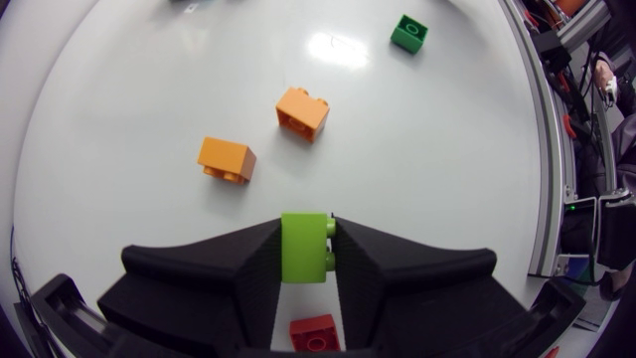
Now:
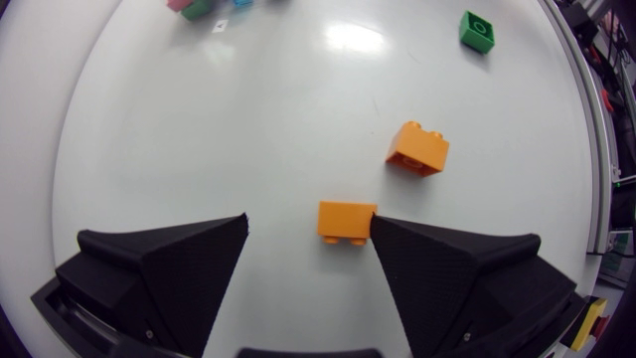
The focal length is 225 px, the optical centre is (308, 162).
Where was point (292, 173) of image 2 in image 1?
[204, 124]
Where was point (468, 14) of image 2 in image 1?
[404, 17]
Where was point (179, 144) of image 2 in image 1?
[133, 94]
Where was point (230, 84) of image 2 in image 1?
[182, 53]
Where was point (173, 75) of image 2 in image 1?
[146, 41]
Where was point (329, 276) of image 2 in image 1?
[213, 218]
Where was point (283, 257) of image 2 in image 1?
[181, 192]
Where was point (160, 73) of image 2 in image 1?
[137, 39]
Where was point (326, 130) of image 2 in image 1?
[238, 94]
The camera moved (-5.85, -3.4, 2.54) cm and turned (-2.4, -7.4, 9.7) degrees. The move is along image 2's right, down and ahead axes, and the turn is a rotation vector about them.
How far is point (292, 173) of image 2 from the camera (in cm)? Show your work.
Match in image 1: (204, 124)
Lens distortion: too large to triangulate
Depth by eye ≈ 15.8 cm
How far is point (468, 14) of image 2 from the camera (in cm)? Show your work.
Match in image 1: (404, 17)
Lens distortion: too large to triangulate
Depth by eye ≈ 14.1 cm
